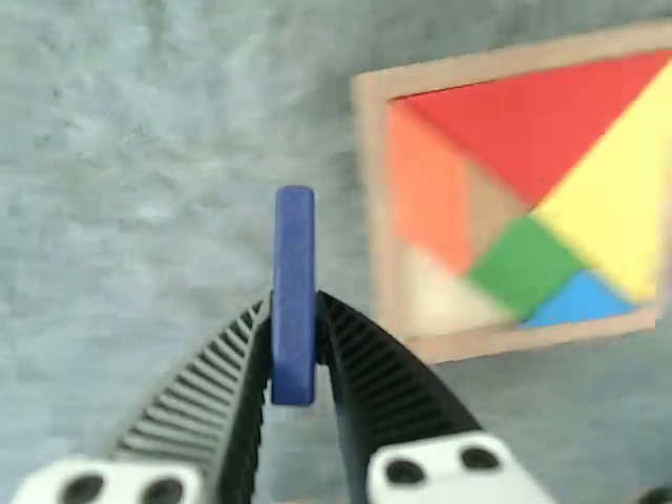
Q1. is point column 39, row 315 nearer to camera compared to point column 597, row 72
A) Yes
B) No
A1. B)

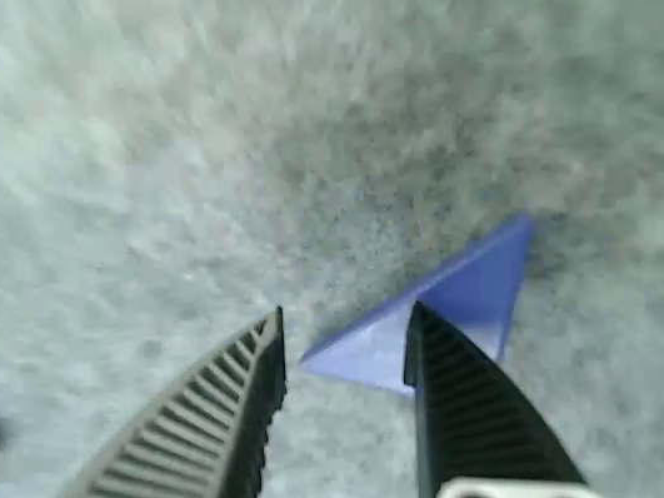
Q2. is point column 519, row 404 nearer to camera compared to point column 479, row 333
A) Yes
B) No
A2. A)

